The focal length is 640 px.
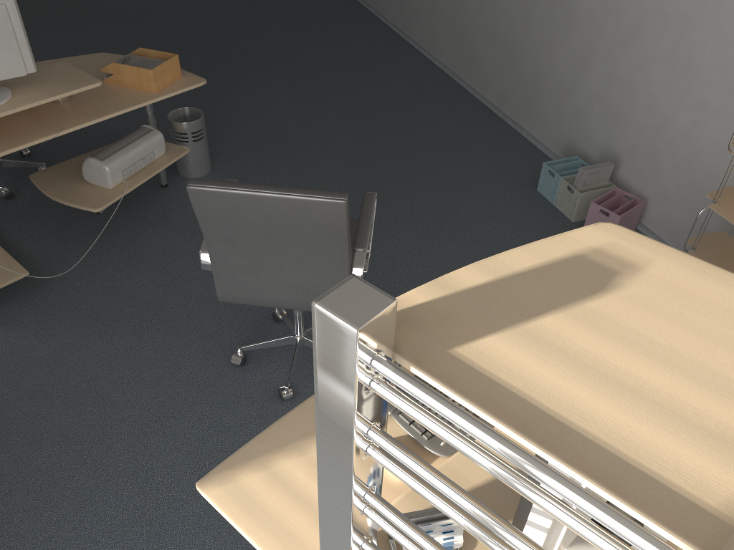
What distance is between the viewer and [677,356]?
32.1 inches

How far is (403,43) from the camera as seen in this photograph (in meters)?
5.80

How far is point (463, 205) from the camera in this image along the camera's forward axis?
3.76 metres

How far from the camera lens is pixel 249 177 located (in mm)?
3927

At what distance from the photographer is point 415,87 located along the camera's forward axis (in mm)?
5044

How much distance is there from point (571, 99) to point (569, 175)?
1.92 ft

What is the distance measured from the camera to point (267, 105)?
4714 millimetres

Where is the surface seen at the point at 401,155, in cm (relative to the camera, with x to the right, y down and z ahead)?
(23, -79, 420)

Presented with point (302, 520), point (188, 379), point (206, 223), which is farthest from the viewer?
point (188, 379)

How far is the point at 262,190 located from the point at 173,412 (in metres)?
1.13

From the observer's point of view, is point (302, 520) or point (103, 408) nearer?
point (302, 520)

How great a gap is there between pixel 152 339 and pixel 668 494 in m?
2.52

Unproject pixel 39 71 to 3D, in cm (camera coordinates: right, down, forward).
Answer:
(-148, -92, 288)

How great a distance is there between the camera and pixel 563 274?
0.94 meters

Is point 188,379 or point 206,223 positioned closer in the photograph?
point 206,223

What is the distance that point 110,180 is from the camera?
10.5 ft

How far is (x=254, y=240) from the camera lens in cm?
208

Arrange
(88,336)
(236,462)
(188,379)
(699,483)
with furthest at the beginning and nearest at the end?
(88,336) > (188,379) > (236,462) > (699,483)

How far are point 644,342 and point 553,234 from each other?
2.83 m

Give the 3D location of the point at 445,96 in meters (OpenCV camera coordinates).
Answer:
(0.61, -1.39, 4.94)

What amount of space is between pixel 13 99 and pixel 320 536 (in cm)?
241

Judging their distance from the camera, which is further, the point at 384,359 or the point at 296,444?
the point at 296,444

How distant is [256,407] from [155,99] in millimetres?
1574
